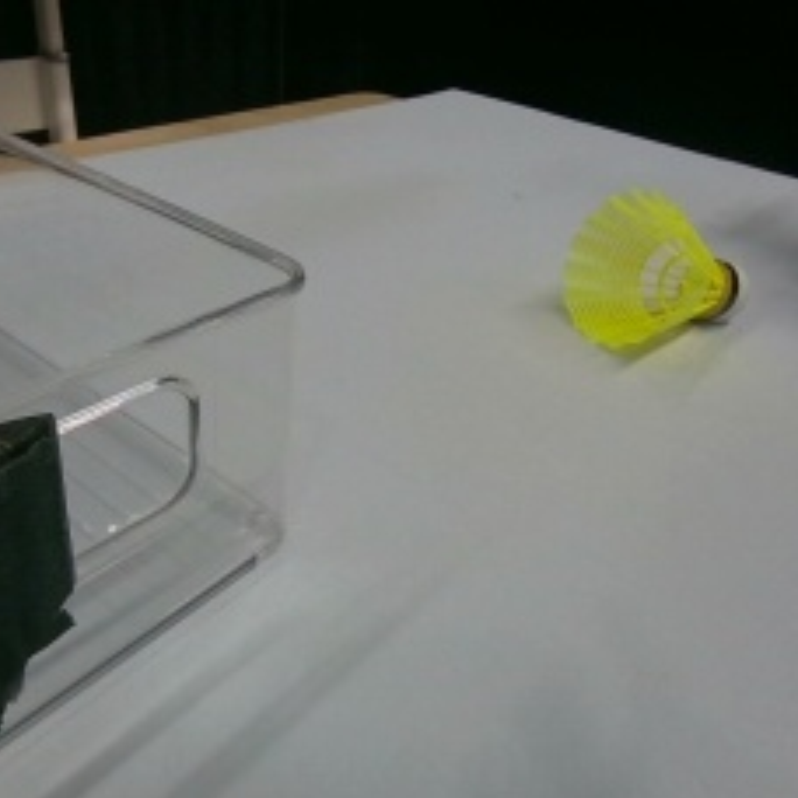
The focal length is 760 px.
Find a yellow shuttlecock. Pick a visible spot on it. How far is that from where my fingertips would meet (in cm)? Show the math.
Where the fingertips would meet: at (435, 471), depth ≈ 11.4 cm
Yellow shuttlecock: at (652, 285), depth ≈ 32.5 cm
Ahead = object depth - fingertip depth = 32.5 - 11.4 = 21.1 cm
Right of the fingertips ≈ 11.1 cm
Down from the fingertips ≈ -6.6 cm
Straight-line distance = √(ahead² + right² + down²) = √(21.1² + 11.1² + (-6.6)²) = 24.7 cm
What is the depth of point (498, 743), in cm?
16.6
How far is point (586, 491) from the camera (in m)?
0.241
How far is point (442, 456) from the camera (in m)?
0.248
